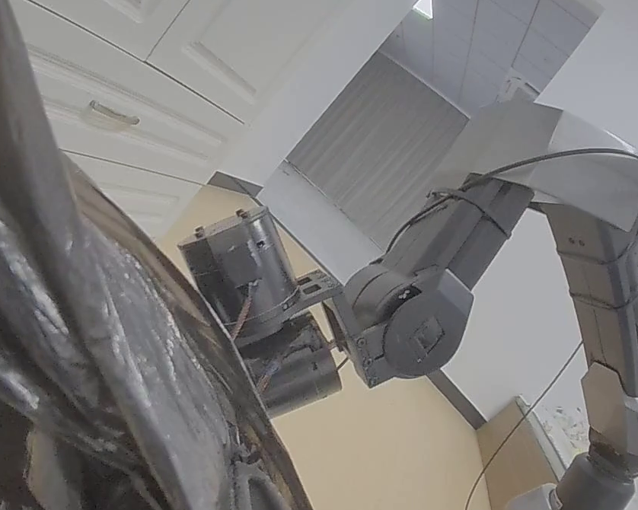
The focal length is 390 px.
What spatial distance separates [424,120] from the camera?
241.04 inches

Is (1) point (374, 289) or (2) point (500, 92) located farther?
(2) point (500, 92)

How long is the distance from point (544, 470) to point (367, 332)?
1.73 metres

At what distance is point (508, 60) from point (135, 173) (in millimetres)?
4721

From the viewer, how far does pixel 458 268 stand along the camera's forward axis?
24.0 centimetres

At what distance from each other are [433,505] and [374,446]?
0.946 ft

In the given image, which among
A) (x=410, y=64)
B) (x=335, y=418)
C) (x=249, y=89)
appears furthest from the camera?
(x=410, y=64)

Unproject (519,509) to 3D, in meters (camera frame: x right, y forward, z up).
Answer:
(0.254, 0.410, -0.294)

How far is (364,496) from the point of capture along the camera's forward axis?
36.18 inches

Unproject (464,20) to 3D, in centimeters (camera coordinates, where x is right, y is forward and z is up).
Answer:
(174.1, 410.1, 259.2)

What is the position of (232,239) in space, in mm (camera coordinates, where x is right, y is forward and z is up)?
(-45, 204, 8)

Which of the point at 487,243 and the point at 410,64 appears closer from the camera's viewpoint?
the point at 487,243

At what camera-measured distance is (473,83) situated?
5209mm

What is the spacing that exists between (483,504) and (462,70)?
5.19 metres

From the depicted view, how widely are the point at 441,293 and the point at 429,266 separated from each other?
19 millimetres

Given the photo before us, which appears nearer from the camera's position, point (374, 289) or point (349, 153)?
point (374, 289)

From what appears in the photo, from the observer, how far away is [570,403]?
2.04m

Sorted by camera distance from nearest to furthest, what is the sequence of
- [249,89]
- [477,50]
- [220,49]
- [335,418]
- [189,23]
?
[189,23] → [220,49] → [249,89] → [335,418] → [477,50]

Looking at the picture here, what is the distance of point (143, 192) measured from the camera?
0.78 m

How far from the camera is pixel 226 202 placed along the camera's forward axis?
210.0 cm

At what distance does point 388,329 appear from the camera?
0.22 meters

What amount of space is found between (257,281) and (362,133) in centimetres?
635.7

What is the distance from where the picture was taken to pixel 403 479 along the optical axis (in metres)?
1.13
